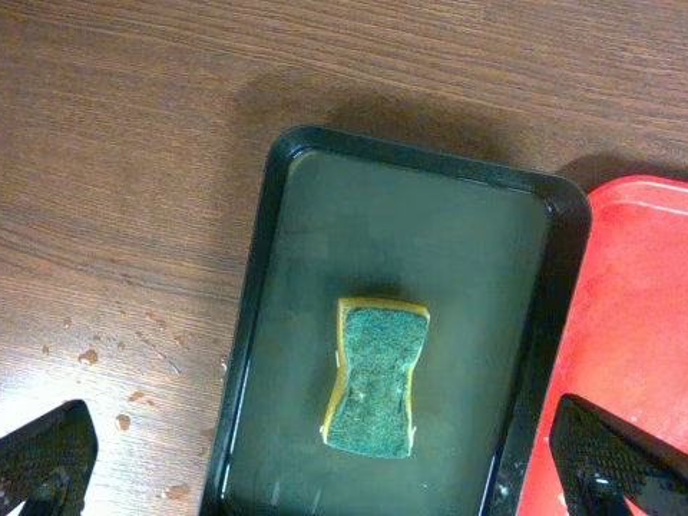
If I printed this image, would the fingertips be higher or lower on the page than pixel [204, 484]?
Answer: Higher.
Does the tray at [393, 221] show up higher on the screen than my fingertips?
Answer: Yes.
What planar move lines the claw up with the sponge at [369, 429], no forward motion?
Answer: Right: 2.6 cm, down: 14.9 cm.
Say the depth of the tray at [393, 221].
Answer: 30.5 cm.
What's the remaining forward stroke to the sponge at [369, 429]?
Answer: 14.1 cm.
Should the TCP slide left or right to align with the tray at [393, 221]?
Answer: Right.
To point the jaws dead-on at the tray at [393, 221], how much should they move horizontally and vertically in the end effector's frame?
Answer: Right: 4.3 cm, down: 4.0 cm.
